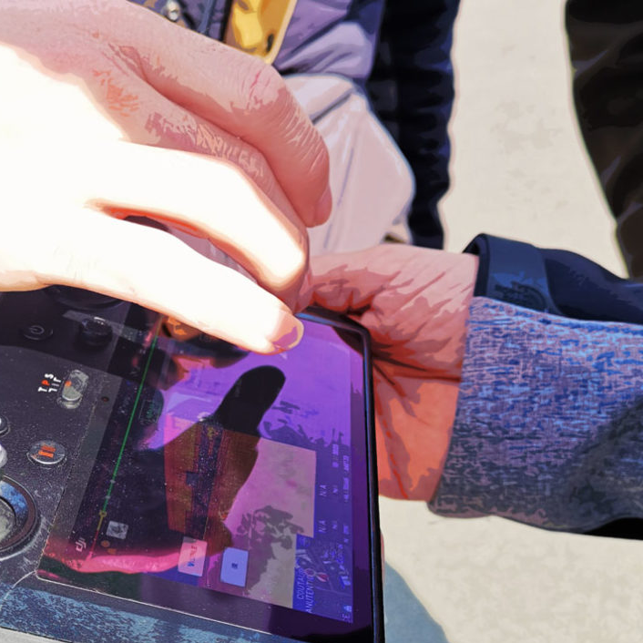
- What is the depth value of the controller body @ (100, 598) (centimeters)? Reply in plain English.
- The distance between the lens and the controller body @ (100, 598) is 25.6cm.
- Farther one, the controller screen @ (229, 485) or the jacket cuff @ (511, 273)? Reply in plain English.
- When the controller screen @ (229, 485) and the jacket cuff @ (511, 273) are compared by camera distance, the farther is the jacket cuff.
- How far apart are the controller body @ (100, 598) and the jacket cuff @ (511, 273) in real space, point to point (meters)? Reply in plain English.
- From the controller body @ (100, 598) to the jacket cuff @ (511, 273) it is 0.160m.
